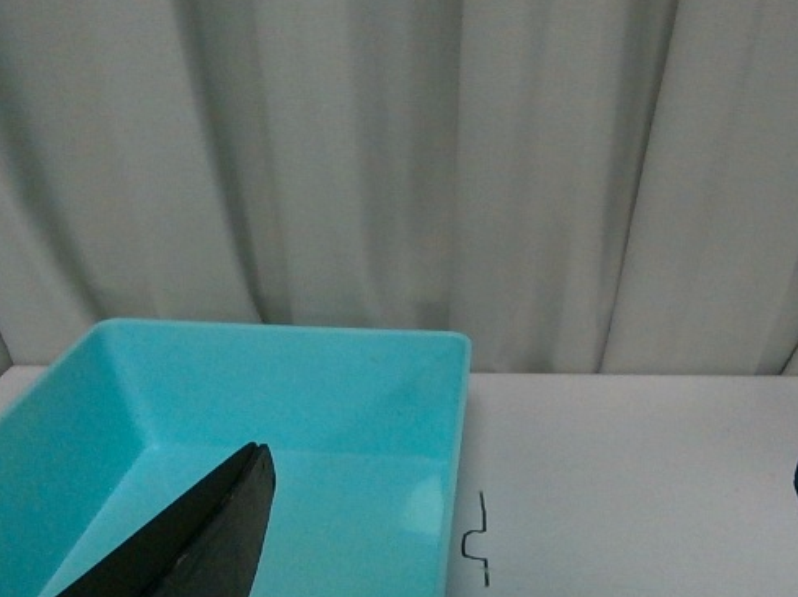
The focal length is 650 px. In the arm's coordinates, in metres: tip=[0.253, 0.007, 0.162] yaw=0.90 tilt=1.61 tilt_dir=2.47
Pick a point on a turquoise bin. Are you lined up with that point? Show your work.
Turquoise bin: at (387, 400)
Where the gripper would land if it went straight down: below the picture
Offset right in the picture ≈ -0.057 m
Offset up in the picture ≈ 0.278 m
Picture right, in the arm's axes = (cos(yaw), sin(yaw)) = (cos(0.90), sin(0.90)) = (0.622, 0.783)
Picture up, in the arm's axes = (-sin(yaw), cos(yaw)) = (-0.783, 0.622)
Move = offset right × picture right + offset up × picture up = -0.057 × (0.622, 0.783) + 0.278 × (-0.783, 0.622) = (-0.253, 0.128) m
New position = tip + move = (0.253, 0.007) + (-0.253, 0.128) = (0.000, 0.135) m
Length of the move = √((-0.253)² + 0.128²) = 0.284 m
Lined up (within 0.02 m)? 0.284 ≥ 0.02, so no
